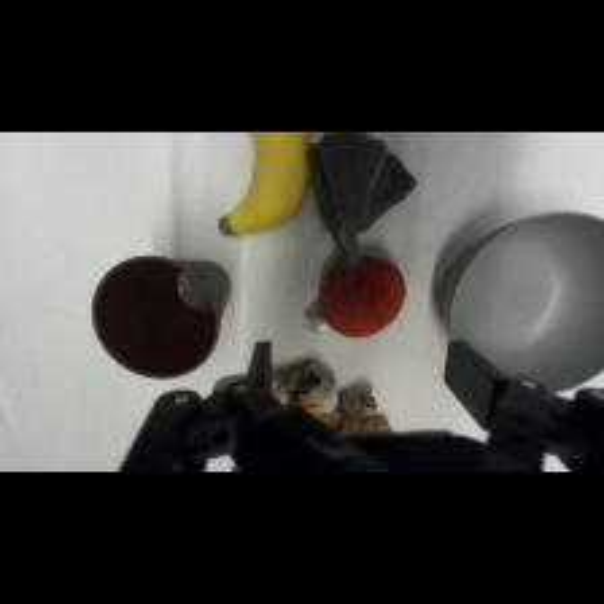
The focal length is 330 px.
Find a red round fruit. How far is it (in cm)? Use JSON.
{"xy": [362, 303], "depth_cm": 29.5}
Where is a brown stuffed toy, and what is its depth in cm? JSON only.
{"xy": [308, 389], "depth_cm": 33.8}
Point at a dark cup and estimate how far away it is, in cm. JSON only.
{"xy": [157, 316], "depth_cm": 31.1}
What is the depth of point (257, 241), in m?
0.344
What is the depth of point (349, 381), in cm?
38.4
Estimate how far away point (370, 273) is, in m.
0.301
